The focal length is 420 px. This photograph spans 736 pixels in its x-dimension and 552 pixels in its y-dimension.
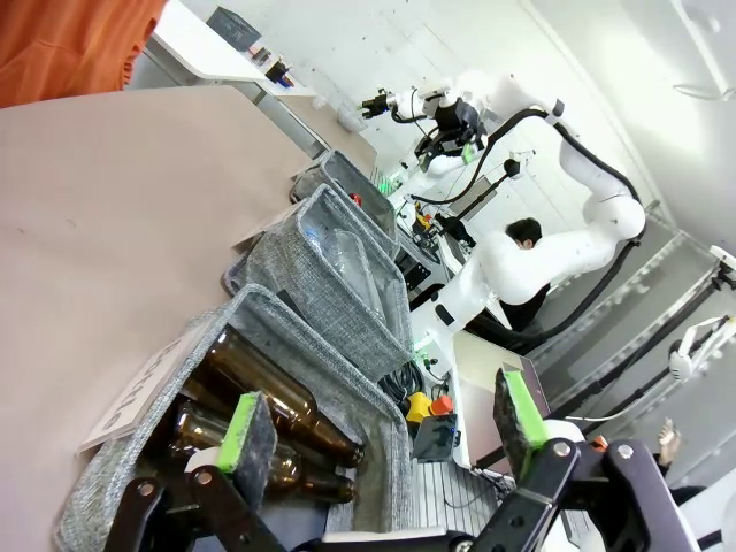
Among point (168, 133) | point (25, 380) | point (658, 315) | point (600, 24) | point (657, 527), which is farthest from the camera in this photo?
point (658, 315)

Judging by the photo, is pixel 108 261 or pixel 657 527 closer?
pixel 657 527

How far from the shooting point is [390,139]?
10.733ft

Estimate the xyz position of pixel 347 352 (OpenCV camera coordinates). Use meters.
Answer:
(-0.023, 0.079, 0.468)

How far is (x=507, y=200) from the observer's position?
342.5 cm

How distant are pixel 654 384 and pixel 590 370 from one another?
1.810 metres

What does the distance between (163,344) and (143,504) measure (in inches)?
11.27

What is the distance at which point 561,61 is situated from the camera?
9.398 feet

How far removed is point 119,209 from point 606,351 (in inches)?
137.49

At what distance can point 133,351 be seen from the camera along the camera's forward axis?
30.5 centimetres

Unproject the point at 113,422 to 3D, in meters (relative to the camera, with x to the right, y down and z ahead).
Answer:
(-0.157, 0.086, 0.214)

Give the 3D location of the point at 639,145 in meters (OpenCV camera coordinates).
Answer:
(2.320, -1.171, 2.888)

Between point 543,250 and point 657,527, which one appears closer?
point 657,527

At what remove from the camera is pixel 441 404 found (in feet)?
2.703

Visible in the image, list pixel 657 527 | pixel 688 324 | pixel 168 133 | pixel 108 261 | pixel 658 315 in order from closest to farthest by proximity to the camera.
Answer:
pixel 657 527
pixel 108 261
pixel 168 133
pixel 688 324
pixel 658 315

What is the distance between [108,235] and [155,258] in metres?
0.058

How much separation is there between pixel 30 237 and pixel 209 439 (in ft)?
0.773

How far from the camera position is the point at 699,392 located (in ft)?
7.172

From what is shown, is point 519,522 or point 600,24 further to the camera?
point 600,24

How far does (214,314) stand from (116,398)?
10.3cm

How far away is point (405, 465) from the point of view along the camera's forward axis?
1.273ft

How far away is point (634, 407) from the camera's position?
2.561 m

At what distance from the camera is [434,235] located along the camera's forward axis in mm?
2384
